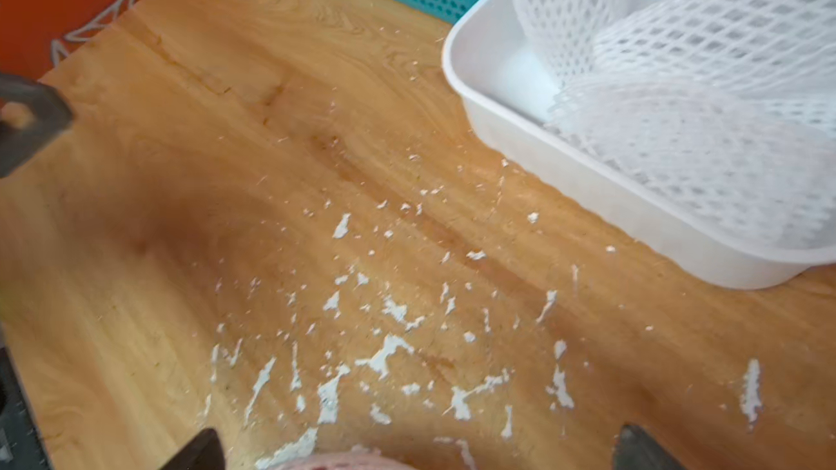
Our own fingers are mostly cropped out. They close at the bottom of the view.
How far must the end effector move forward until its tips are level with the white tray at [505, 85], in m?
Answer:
About 0.288m, forward only.
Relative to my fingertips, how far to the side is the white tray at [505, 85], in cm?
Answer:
Something like 6.5cm to the right.
